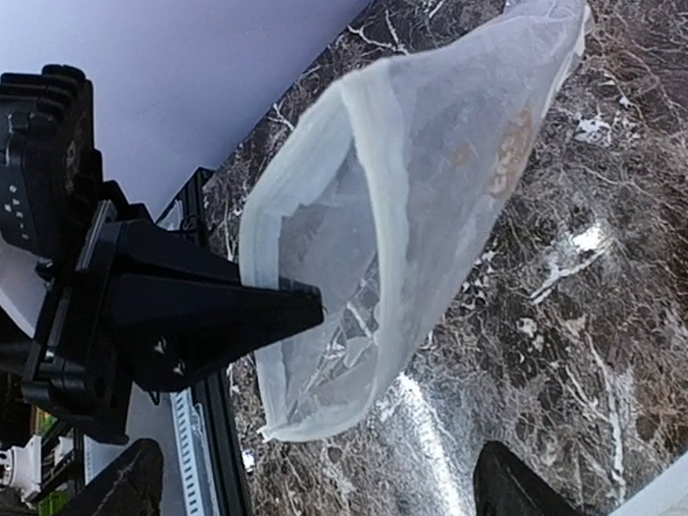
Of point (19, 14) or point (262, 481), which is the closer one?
point (262, 481)

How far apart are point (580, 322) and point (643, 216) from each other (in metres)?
0.085

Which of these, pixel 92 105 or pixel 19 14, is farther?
pixel 19 14

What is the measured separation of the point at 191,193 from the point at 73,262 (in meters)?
0.637

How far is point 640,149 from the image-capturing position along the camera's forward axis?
0.286m

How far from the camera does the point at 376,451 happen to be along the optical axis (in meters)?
0.365

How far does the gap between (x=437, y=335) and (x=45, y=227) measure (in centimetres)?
30.6

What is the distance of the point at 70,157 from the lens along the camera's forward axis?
0.360 ft

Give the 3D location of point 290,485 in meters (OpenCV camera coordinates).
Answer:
(-0.049, 0.219, 0.412)

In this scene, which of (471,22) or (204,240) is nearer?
(471,22)

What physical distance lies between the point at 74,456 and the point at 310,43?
2.952 feet

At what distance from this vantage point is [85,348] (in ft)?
0.447

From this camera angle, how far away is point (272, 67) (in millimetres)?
672

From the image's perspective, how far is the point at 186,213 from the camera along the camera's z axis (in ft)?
2.465

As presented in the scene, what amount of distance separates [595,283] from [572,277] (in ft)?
0.060

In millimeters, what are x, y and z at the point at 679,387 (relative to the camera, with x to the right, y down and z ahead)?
(204, 80, 228)

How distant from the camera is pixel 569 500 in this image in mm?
250

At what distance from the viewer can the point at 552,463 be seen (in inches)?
10.55

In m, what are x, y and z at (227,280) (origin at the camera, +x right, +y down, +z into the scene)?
(-0.042, 0.008, 0.167)

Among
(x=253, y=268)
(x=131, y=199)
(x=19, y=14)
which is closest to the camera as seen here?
(x=253, y=268)

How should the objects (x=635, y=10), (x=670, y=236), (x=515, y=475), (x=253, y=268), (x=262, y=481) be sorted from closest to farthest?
(x=515, y=475) < (x=253, y=268) < (x=670, y=236) < (x=635, y=10) < (x=262, y=481)

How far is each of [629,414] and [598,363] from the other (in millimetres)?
40

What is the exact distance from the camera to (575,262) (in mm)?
302
